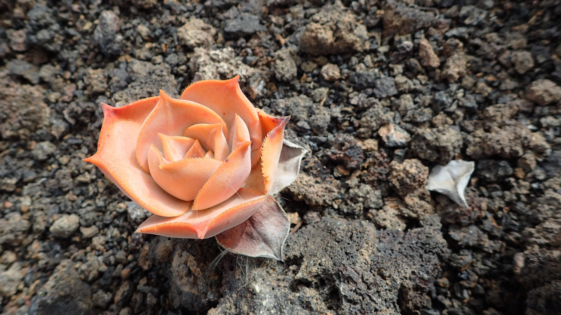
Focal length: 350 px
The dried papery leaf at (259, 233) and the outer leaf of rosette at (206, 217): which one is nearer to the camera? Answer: Closer: the outer leaf of rosette
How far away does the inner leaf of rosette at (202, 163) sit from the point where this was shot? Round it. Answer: 5 in.
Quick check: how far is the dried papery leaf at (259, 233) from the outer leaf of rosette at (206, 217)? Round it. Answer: Just about 1 in.
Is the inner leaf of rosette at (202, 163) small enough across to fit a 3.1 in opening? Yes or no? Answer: yes
